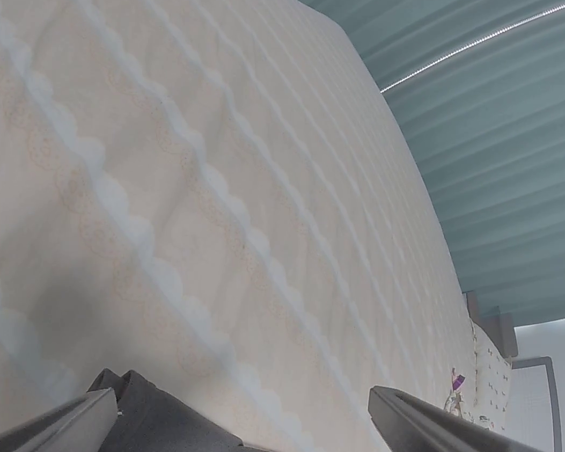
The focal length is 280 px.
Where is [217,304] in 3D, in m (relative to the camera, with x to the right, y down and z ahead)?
(-0.040, 0.049, 0.166)

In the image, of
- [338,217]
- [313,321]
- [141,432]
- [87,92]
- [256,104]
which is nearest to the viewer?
[141,432]

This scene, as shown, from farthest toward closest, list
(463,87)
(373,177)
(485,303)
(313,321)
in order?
(485,303) > (463,87) > (373,177) > (313,321)

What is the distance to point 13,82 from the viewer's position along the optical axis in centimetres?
10.2

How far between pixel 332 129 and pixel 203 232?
321 millimetres

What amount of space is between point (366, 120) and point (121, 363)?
67.9cm

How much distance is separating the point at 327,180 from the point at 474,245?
1620mm

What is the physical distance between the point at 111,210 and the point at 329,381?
22.6cm

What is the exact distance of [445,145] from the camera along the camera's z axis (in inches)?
53.07

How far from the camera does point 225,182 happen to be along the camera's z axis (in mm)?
206

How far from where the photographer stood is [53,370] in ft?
0.275

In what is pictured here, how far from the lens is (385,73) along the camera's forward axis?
1309mm

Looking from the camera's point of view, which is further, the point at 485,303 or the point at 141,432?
the point at 485,303

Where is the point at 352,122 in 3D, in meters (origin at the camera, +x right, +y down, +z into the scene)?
(0.138, -0.200, 0.530)

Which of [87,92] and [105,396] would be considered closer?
[105,396]

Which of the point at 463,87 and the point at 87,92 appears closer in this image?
the point at 87,92

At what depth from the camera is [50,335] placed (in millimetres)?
88

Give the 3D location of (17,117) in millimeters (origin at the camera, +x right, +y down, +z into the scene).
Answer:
(-133, -61, 101)

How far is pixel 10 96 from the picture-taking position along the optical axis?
10.0 centimetres

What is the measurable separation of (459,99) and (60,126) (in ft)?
5.160

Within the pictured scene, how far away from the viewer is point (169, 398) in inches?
4.61

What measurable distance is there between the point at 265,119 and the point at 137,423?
280 mm

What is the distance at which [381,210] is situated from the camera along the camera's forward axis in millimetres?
484
